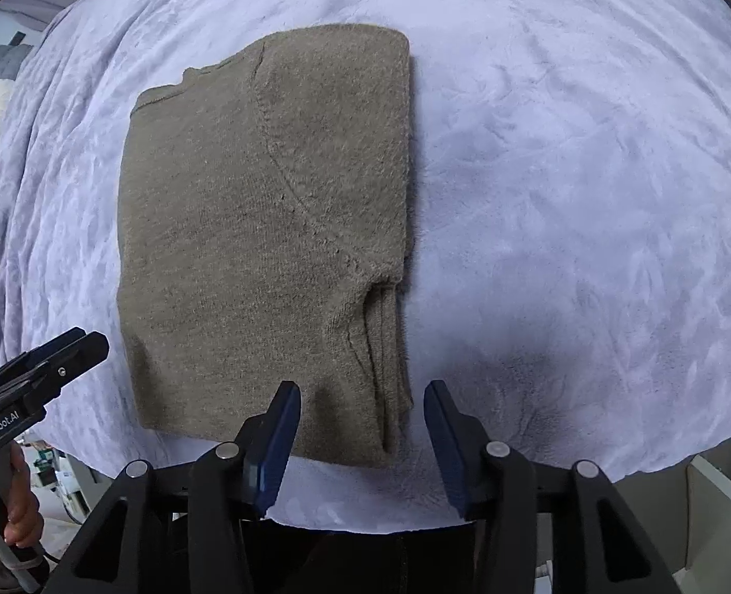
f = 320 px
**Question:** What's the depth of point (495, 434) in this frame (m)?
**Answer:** 0.146 m.

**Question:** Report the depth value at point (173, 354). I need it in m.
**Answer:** 0.179 m.

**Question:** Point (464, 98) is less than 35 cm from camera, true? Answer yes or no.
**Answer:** Yes.

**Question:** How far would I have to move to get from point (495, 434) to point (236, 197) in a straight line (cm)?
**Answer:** 19.3 cm.

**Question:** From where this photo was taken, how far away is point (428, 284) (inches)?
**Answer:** 6.4 in.

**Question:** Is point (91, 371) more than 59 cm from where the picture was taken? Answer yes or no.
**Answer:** No.

